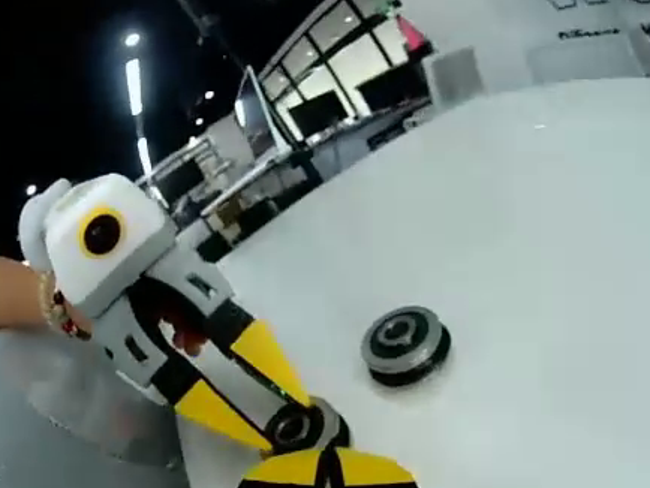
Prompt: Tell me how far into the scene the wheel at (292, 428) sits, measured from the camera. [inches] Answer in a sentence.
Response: I'd say 4.9 in.

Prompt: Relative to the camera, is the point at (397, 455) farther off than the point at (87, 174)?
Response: no

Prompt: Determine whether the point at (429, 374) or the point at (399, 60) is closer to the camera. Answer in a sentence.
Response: The point at (429, 374) is nearer.

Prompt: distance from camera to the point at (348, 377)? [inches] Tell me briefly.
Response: Depth: 6.5 in.

